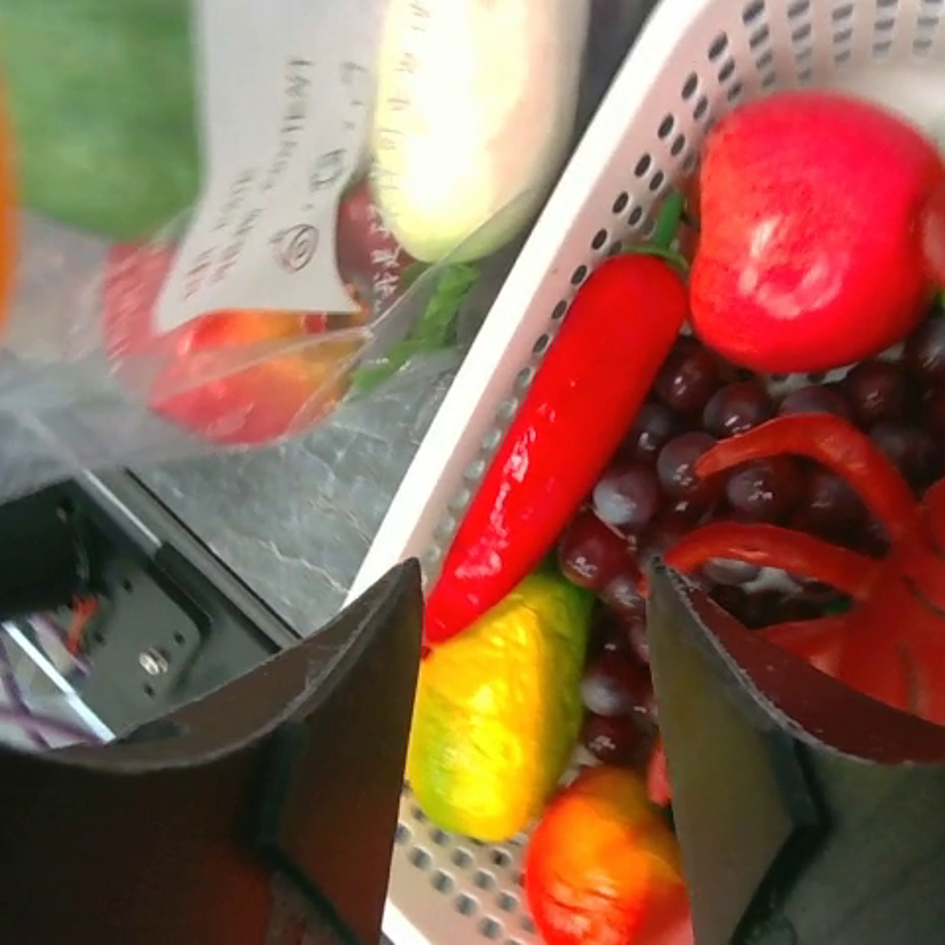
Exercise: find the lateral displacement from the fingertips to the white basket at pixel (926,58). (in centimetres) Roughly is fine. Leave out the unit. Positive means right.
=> +12
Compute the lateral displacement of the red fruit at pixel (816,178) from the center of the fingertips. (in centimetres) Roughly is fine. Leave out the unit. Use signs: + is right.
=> +7
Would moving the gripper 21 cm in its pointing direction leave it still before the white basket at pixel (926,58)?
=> No
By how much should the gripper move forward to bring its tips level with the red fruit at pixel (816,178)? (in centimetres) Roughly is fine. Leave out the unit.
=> 10
